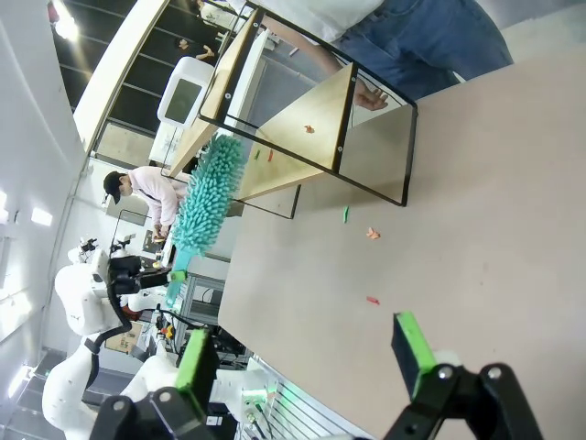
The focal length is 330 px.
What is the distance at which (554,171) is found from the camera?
12.23 inches

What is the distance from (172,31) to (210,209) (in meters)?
5.60

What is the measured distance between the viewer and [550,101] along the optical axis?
32.5cm

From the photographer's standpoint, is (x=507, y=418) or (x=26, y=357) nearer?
(x=507, y=418)

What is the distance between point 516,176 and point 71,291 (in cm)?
89.1

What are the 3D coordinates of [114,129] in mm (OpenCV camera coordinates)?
(-2882, -1562, 4639)

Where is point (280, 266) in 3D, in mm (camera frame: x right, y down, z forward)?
(-34, 104, 866)

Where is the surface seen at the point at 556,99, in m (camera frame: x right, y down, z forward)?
(0.350, -0.169, 0.316)

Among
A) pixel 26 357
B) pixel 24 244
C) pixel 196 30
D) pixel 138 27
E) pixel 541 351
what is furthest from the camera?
pixel 196 30

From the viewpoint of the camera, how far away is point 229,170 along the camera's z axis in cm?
71.0

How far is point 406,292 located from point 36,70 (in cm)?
315.5

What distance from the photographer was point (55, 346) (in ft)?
14.23

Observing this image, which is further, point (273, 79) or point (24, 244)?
point (24, 244)

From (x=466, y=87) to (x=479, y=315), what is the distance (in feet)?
1.20

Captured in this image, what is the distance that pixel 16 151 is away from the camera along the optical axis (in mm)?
2252

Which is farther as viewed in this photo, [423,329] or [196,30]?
[196,30]

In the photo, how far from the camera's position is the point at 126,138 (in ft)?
15.61

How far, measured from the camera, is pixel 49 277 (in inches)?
169.36

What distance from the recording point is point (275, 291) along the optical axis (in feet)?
2.81

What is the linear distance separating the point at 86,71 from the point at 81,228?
8.310ft

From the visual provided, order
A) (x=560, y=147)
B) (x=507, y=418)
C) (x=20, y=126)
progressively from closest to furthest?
(x=507, y=418)
(x=560, y=147)
(x=20, y=126)

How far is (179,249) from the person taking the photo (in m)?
0.70

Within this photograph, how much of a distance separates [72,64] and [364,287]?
5.62 meters
